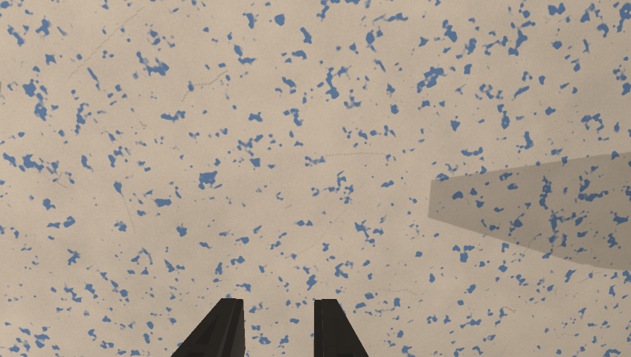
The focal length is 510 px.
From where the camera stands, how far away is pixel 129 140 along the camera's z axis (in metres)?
0.22

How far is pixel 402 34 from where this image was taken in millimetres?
210

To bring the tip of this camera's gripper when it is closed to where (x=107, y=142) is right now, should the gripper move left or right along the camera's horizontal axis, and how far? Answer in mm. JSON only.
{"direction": "left", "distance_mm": 79}

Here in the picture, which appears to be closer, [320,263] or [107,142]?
[107,142]

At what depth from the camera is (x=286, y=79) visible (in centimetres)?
21.4

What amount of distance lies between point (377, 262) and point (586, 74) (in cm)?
12.3

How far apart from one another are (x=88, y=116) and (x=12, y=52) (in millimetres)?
37

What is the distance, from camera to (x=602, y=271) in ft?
0.82

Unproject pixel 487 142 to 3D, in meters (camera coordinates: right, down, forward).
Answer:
(0.076, -0.016, 0.227)

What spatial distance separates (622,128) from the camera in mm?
227

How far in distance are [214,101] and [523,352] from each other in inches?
7.82

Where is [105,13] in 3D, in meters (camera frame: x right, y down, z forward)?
(-0.083, -0.065, 0.202)

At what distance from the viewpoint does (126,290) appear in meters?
0.24

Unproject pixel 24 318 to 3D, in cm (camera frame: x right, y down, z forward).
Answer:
(-13.9, 6.7, 24.4)

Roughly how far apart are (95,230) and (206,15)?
0.11 metres

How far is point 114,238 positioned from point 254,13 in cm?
11.8

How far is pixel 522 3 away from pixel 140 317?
22.1 centimetres

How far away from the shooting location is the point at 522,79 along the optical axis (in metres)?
0.22

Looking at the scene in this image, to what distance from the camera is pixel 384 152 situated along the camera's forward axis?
226 millimetres

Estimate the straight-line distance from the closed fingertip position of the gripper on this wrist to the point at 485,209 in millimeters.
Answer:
138

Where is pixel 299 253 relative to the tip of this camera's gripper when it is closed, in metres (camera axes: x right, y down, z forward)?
(0.002, -0.003, 0.106)

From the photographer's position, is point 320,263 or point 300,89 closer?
point 300,89

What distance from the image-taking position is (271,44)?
209 millimetres
